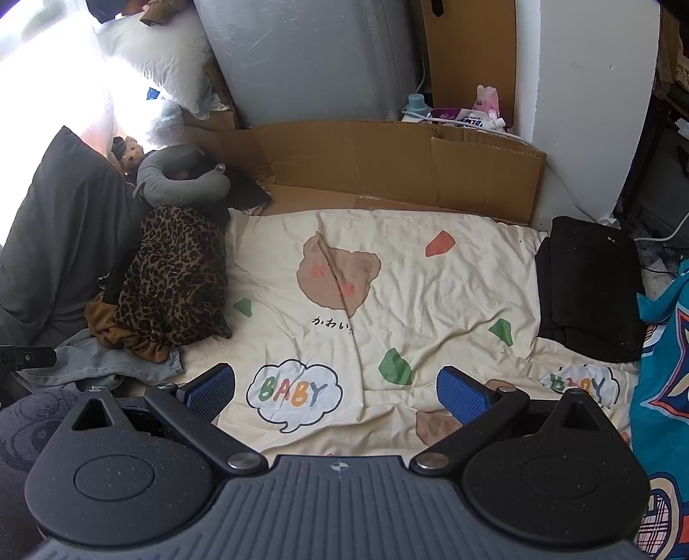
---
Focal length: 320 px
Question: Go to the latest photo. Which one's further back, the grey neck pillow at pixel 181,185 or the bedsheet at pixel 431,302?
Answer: grey neck pillow

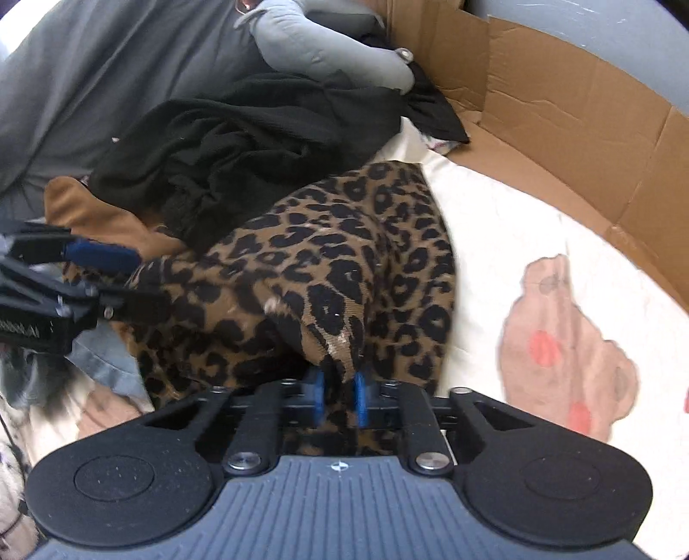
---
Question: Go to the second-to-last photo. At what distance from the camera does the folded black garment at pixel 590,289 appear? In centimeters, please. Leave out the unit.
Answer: 49.8

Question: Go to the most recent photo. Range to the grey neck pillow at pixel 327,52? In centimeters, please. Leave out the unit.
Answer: 32.0

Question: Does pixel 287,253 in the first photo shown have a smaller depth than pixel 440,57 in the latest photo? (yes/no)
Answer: No.

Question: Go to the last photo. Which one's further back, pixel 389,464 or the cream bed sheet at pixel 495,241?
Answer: cream bed sheet at pixel 495,241

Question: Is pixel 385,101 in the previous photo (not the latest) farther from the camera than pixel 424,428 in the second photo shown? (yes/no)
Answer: Yes.

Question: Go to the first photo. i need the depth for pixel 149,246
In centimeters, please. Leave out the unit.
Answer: 61.8

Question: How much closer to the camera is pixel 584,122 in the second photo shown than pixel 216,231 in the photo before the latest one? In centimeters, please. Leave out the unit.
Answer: 37.8

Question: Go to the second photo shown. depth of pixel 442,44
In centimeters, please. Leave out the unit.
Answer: 40.3

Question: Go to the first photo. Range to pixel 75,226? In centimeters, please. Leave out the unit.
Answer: 57.1

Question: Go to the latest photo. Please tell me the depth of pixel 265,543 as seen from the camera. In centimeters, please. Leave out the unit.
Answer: 3.6

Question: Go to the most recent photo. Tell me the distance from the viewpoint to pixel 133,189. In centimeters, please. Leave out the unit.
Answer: 27.7

